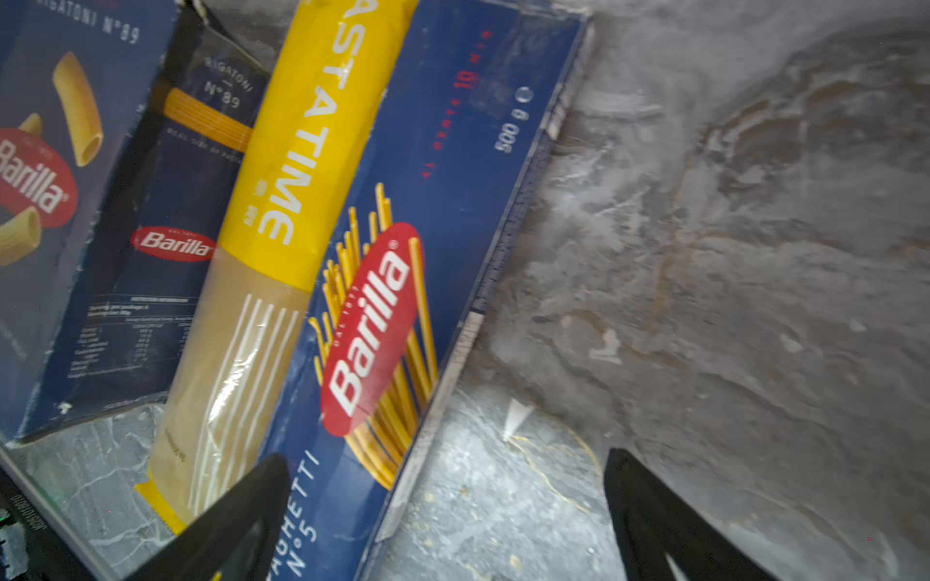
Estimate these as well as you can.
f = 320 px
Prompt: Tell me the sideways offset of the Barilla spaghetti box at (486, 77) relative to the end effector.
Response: Right: 1.8 cm.

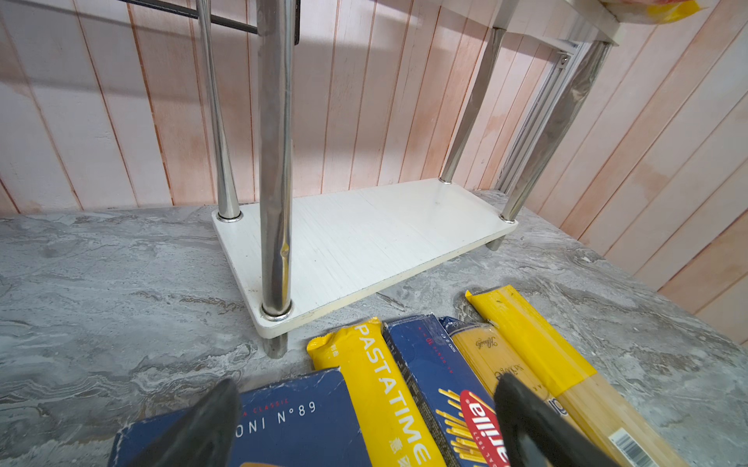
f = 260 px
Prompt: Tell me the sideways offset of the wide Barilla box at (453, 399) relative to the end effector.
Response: Right: 8.2 cm.

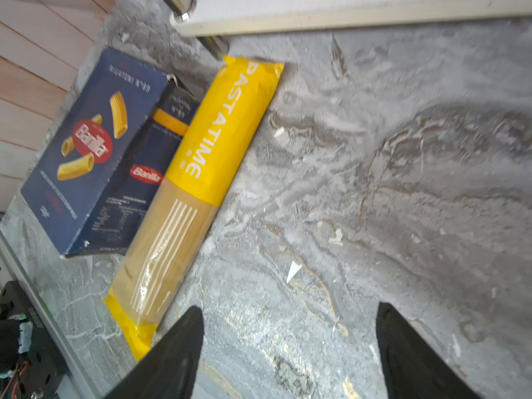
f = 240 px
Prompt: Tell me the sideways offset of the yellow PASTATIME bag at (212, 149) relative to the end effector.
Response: Left: 7.2 cm.

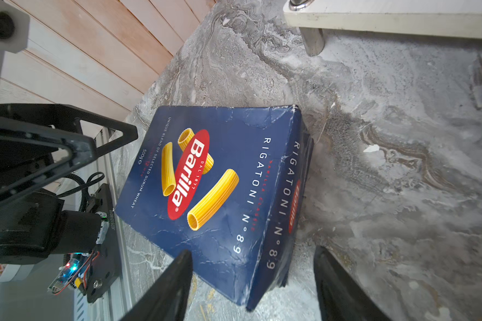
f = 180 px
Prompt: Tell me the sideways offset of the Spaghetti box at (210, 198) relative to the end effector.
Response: Left: 3.2 cm.

